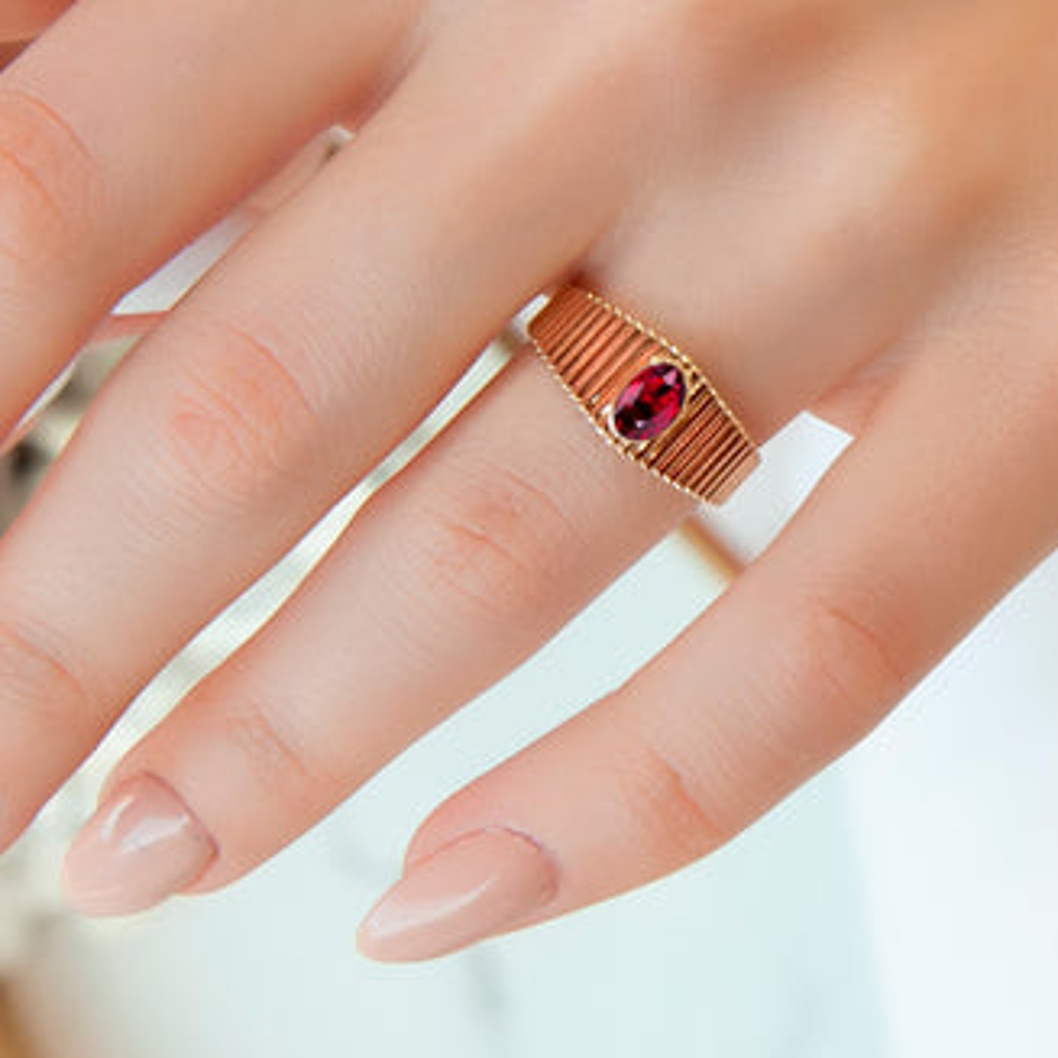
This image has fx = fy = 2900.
depth of the gold ring @ (x=645, y=393) - 8 inches
the point at (x=1004, y=121) distance from viewpoint - 8 inches
the point at (x=800, y=299) depth value - 8 inches
the point at (x=299, y=690) depth - 8 inches
the point at (x=985, y=862) depth value - 11 inches
